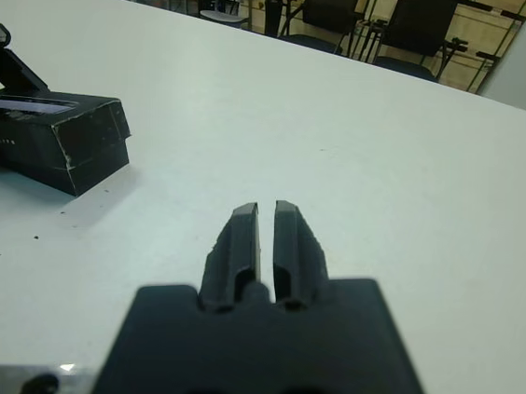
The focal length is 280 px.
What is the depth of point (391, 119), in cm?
35.6
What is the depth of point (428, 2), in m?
2.136
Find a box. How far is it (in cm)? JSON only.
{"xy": [62, 139], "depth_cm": 15.2}
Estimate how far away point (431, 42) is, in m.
2.266
